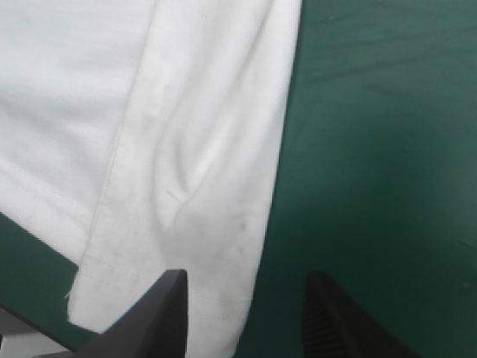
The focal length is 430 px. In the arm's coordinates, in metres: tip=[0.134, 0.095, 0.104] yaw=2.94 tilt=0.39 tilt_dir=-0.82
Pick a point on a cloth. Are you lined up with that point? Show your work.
Cloth: at (124, 121)
Spot straight below the gripper: (273, 267)
Gap right in the image ≈ -0.059 m
Gap up in the image ≈ 0.050 m
Image right, in the arm's axes = (cos(yaw), sin(yaw)) = (cos(2.94), sin(2.94)) = (-0.980, 0.200)
Image up, in the arm's axes = (-sin(yaw), cos(yaw)) = (-0.200, -0.980)
Move = gap right × image right + gap up × image up = -0.059 × (-0.980, 0.200) + 0.050 × (-0.200, -0.980) = (0.048, -0.061) m
New position = tip + move = (0.134, 0.095) + (0.048, -0.061) = (0.182, 0.034) m
Distance to move = √(0.048² + (-0.061)²) = 0.078 m
Lined up (within 0.02 m)? 0.078 ≥ 0.02, so no
